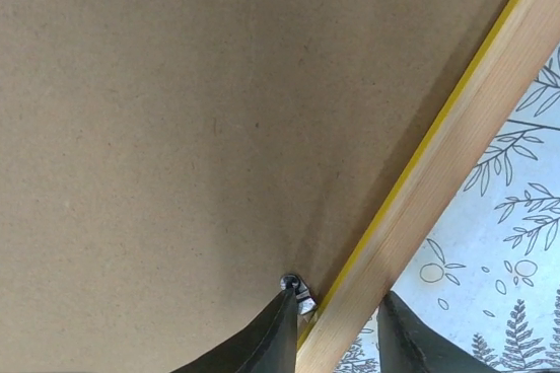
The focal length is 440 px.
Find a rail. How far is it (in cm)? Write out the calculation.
Position in the image: (453, 168)
Edge pixels: (396, 184), (440, 214)
Size in pixels = sqrt((440 - 396)^2 + (214 - 184)^2) = 53 px
True size: about 1.7 cm
Depth = focal length * true size / size in pixels = 440 * 1.7 / 53 = 14.1 cm
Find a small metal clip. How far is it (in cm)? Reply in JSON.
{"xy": [299, 292], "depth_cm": 15.3}
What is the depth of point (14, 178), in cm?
13.6
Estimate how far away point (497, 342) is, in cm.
17.2
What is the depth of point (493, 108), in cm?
12.2
